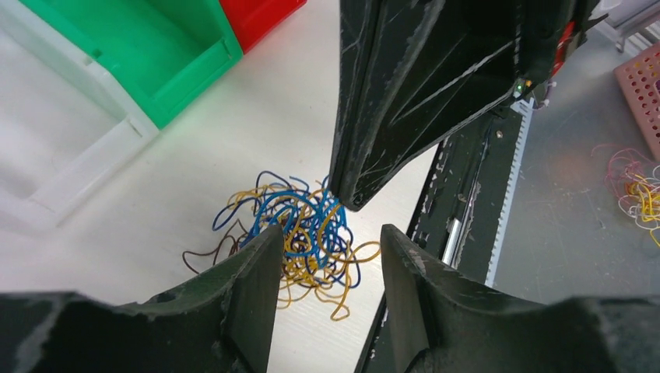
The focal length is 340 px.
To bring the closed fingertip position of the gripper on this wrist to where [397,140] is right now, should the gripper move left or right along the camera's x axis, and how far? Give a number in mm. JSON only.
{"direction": "right", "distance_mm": 24}

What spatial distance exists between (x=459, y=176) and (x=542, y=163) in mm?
165

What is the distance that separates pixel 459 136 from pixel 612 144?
335 mm

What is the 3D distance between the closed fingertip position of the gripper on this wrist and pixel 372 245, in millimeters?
244

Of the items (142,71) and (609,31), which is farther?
(609,31)

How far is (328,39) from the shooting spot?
43.9 cm

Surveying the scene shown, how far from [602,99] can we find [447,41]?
0.687 meters

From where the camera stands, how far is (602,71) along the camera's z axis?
638 millimetres

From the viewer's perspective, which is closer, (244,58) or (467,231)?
(244,58)

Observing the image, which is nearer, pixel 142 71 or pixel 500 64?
pixel 500 64

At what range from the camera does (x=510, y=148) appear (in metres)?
0.495

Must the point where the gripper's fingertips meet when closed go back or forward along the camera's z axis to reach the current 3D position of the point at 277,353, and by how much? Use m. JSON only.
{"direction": "forward", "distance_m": 0.173}

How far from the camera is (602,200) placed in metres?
0.538

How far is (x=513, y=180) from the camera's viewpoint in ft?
1.580

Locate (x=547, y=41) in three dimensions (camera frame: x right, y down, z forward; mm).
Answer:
(67, -46, 105)

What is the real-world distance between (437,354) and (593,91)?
2.420 feet

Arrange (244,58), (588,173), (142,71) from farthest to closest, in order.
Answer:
1. (588,173)
2. (244,58)
3. (142,71)

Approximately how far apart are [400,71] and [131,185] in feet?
1.012

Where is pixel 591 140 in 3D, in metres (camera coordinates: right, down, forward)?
(0.438, -0.081, 0.569)

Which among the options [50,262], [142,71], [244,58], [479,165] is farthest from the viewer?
[479,165]

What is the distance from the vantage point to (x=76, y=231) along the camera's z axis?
0.961ft

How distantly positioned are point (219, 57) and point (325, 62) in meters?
0.140

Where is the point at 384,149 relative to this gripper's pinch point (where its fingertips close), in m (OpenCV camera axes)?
(0.019, -0.032, -0.030)

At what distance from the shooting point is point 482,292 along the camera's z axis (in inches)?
2.96

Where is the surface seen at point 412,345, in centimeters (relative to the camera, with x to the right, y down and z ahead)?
(2.0, 4.1, 8.6)

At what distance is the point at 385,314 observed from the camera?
368mm

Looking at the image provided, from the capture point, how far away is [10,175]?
28.6cm
